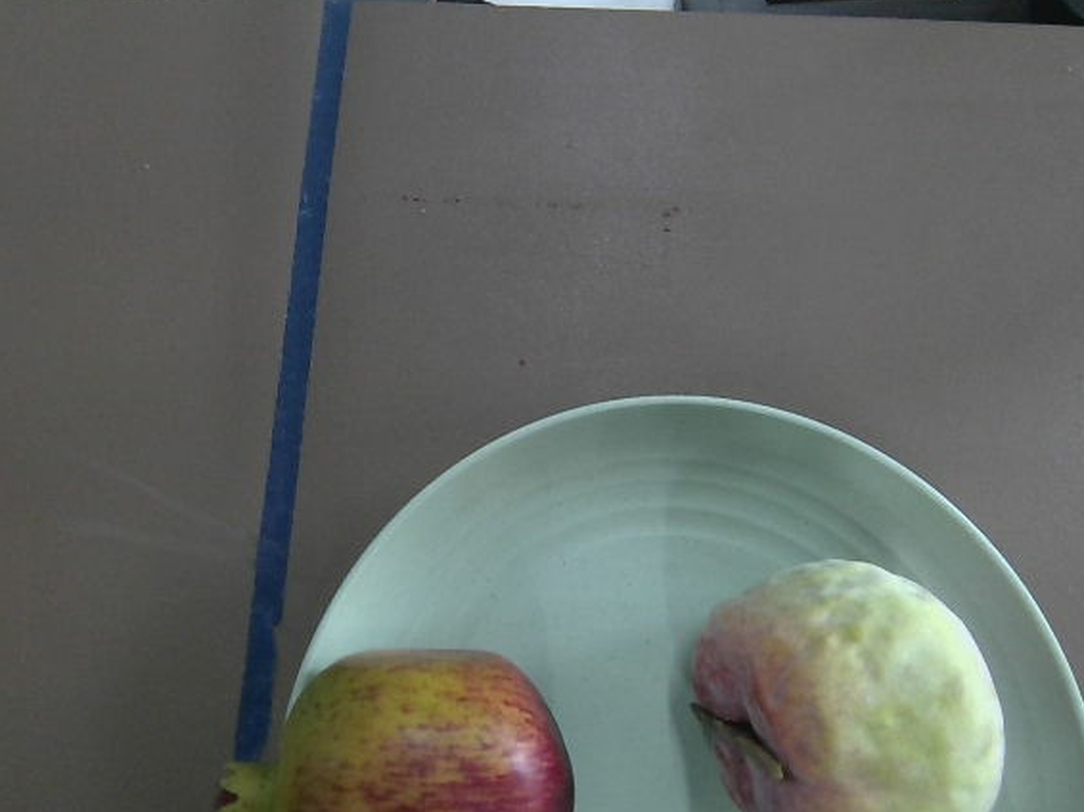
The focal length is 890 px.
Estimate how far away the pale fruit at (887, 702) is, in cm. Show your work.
True span ≈ 7.5 cm
Endpoints: (698, 702), (998, 702)
Apparent span = 998 - 698 = 300 px
Distance = focal length · true span / apparent span = 890 · 7.5 / 300 = 22.2 cm
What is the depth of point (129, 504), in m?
0.29
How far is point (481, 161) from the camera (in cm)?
31.7
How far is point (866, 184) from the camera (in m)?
0.32
